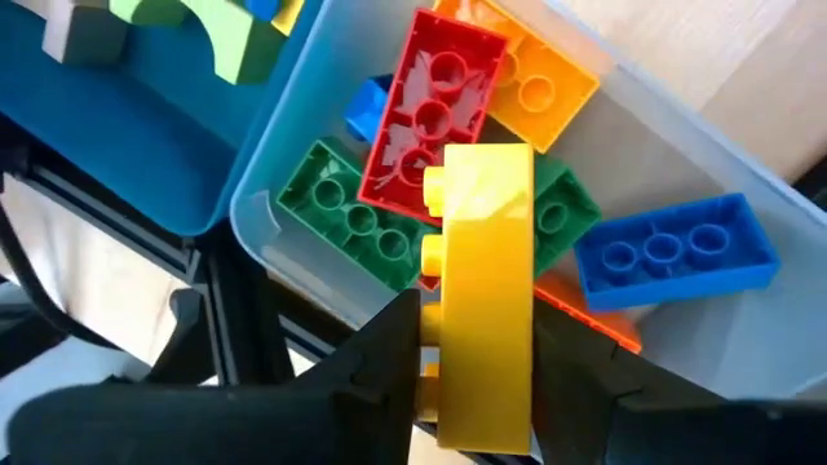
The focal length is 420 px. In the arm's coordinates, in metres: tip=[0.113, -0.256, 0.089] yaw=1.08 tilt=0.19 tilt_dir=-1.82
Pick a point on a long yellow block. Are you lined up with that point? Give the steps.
Long yellow block: pixel (485, 291)
Where the gripper would land: (455, 309)
Error right in the picture: about 0.008 m
Error up in the picture: about 0.017 m
Picture right, in the arm's axes = (cos(yaw), sin(yaw)) = (cos(1.08), sin(1.08)) = (0.471, 0.882)
Picture up, in the arm's axes = (-sin(yaw), cos(yaw)) = (-0.882, 0.471)
Move = error right * picture right + error up * picture up = 0.008 * (0.471, 0.882) + 0.017 * (-0.882, 0.471) = (-0.011, 0.015) m
Target = tip + move = (0.113, -0.256) + (-0.011, 0.015) = (0.102, -0.241) m
Length of the move = sqrt((-0.011)^2 + 0.015^2) = 0.019 m
Lined up (within 0.02 m)? 0.019 < 0.02, so yes
